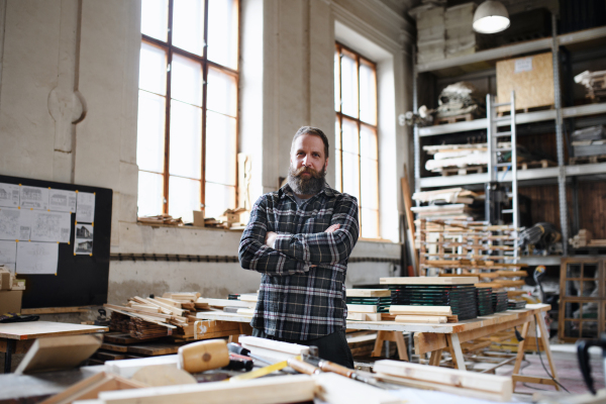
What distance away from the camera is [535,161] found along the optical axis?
8867 millimetres

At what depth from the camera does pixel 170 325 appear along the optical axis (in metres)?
4.05

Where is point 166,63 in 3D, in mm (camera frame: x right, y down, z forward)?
(-1647, -1672, 6285)

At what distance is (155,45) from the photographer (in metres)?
6.19

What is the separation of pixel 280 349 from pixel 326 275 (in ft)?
2.37

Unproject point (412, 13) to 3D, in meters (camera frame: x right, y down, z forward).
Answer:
(2.15, -3.69, 10.23)

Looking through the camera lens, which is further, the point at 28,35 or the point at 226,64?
the point at 226,64

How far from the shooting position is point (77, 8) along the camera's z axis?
16.4 ft

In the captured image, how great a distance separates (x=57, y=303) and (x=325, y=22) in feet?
19.2

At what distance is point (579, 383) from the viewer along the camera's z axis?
5.35 meters

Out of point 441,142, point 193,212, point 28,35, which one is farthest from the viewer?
point 441,142

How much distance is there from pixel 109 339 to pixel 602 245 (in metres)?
7.31

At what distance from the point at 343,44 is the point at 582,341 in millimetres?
8852

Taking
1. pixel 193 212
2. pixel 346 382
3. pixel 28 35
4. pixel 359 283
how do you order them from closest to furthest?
pixel 346 382 → pixel 28 35 → pixel 193 212 → pixel 359 283

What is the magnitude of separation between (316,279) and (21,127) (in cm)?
337

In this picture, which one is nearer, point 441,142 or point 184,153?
point 184,153

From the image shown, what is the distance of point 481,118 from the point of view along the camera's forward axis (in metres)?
9.42

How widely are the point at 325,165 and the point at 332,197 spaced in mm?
169

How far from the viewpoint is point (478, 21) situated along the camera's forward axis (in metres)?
7.14

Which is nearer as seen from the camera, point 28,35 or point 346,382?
point 346,382

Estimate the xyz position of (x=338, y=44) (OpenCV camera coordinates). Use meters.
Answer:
(0.64, -2.78, 9.26)

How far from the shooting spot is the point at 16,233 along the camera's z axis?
14.1 feet

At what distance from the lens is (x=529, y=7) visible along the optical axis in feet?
32.4
